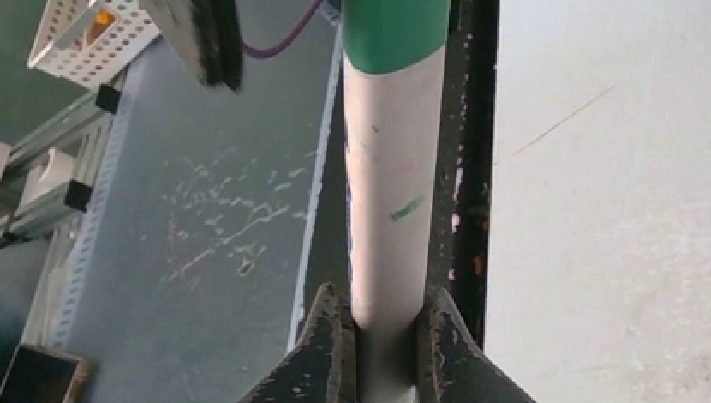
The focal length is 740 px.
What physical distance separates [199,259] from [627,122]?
1.163 feet

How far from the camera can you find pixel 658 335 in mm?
297

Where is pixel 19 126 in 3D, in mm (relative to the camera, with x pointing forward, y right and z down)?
(1953, -866, -194)

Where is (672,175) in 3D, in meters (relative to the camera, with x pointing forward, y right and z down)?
(0.320, 0.141, -0.011)

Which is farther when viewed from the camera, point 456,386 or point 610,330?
point 610,330

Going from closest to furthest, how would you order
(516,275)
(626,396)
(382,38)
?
1. (382,38)
2. (626,396)
3. (516,275)

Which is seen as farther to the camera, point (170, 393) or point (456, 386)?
point (170, 393)

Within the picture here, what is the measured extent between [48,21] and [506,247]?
0.74 meters

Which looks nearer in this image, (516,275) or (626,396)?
(626,396)

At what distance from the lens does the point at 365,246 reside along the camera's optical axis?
0.11m

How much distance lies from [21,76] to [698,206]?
72.51 inches

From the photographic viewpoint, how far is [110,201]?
76.0cm

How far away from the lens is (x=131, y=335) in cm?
61.8

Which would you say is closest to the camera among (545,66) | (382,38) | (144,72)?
(382,38)

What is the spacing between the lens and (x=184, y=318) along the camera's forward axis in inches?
22.30

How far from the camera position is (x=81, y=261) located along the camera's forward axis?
0.75 m

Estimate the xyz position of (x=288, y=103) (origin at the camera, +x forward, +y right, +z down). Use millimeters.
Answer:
(577, -51, -75)

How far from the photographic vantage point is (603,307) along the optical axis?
0.32 metres

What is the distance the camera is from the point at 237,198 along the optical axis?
0.58 metres

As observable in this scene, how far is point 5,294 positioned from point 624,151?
29.52 inches

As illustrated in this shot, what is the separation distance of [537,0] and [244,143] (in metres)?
0.27

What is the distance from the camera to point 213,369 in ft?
1.68

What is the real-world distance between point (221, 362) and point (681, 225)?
32.0cm
